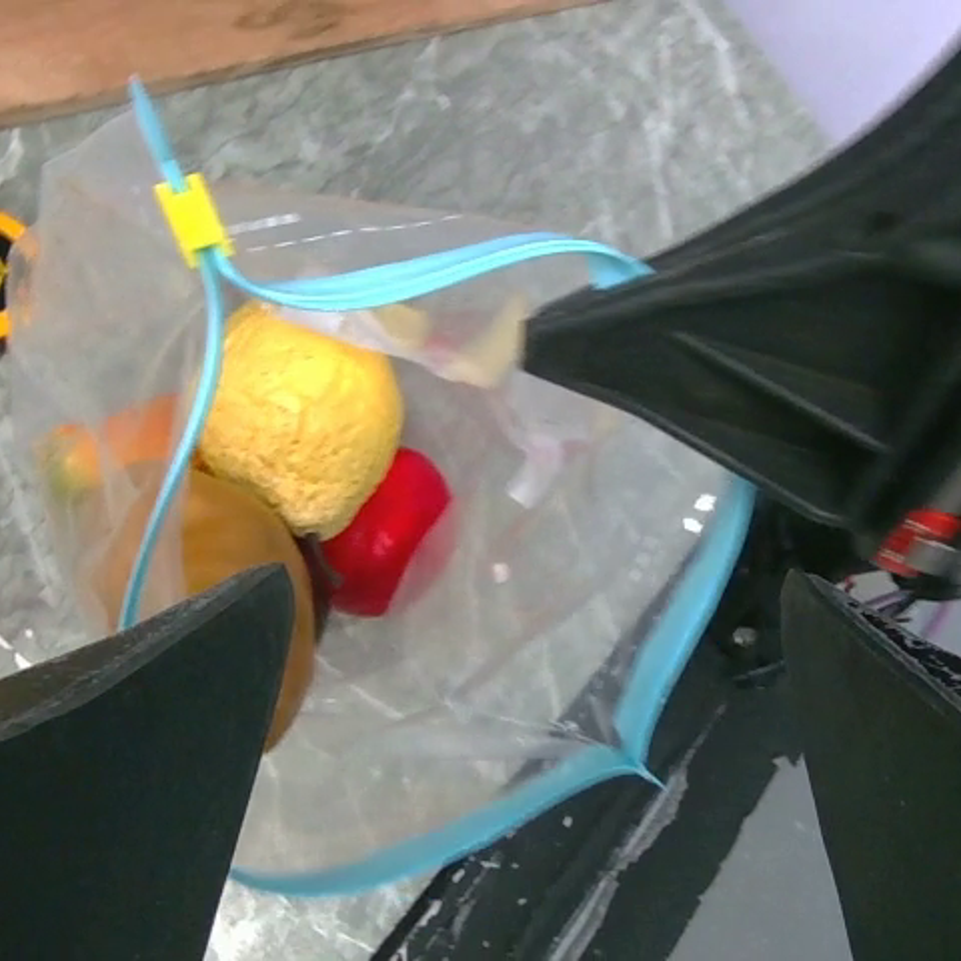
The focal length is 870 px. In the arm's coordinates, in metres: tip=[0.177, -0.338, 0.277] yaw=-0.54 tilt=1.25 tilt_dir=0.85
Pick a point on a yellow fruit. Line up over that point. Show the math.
Yellow fruit: at (305, 421)
Spot straight below the gripper: (255, 692)
Gap right in the image ≈ -0.016 m (measured in the arm's xy plane; from this camera angle, the point appears right of the landing spot)
Gap up in the image ≈ 0.075 m
Image right, in the arm's axes = (cos(yaw), sin(yaw)) = (cos(-0.54), sin(-0.54)) = (0.858, -0.514)
Image up, in the arm's axes = (-sin(yaw), cos(yaw)) = (0.514, 0.858)
Move = gap right × image right + gap up × image up = -0.016 × (0.858, -0.514) + 0.075 × (0.514, 0.858) = (0.025, 0.073) m
Goal = tip + move = (0.177, -0.338) + (0.025, 0.073) = (0.202, -0.265) m
Distance to move = √(0.025² + 0.073²) = 0.077 m
Lined up before moving (within 0.02 m)? 0.077 ≥ 0.02, so no
